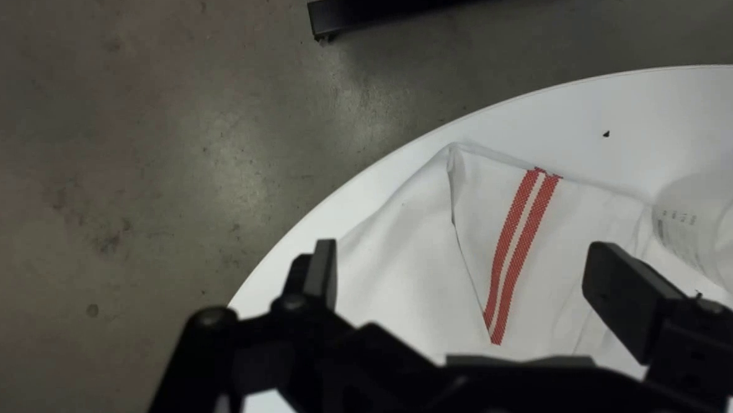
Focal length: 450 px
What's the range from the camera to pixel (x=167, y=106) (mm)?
about 1172 millimeters
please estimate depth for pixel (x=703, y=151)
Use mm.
about 332 millimeters
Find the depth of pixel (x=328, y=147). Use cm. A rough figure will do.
about 115 centimeters
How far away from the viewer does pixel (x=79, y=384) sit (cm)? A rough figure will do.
about 133 centimeters
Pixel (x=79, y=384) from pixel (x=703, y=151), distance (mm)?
about 1567 millimeters
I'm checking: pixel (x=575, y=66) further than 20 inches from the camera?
yes
